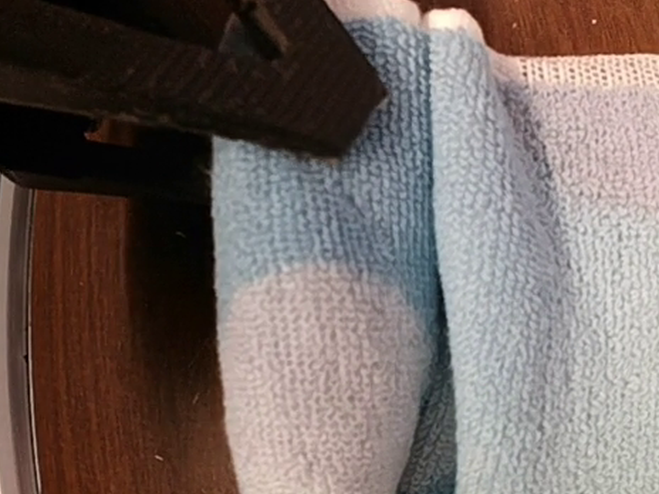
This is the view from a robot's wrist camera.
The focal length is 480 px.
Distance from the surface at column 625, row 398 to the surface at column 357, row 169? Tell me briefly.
6.3 cm or so.
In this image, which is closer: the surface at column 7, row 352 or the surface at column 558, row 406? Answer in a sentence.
The surface at column 558, row 406 is closer.
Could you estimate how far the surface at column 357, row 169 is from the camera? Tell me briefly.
Around 7.2 cm.
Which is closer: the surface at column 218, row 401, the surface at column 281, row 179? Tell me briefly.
Going with the surface at column 281, row 179.
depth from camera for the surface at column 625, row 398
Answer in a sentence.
The depth is 7.3 cm.
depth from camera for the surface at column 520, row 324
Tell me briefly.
About 7.3 cm.
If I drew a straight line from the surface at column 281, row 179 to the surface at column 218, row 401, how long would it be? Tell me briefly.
Just about 7.1 cm.
